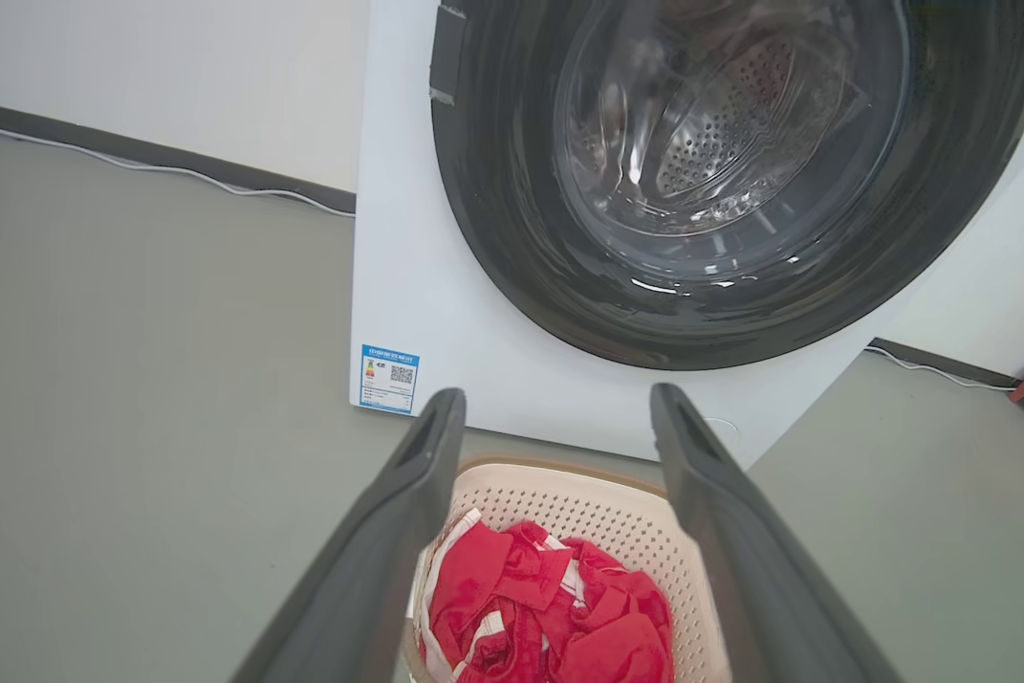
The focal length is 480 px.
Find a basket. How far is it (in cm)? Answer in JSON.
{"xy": [593, 505], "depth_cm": 56.8}
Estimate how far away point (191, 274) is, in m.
0.737
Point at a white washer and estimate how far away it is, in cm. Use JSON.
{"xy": [445, 336], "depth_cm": 56.7}
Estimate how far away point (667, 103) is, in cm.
44.8
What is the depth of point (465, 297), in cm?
53.3
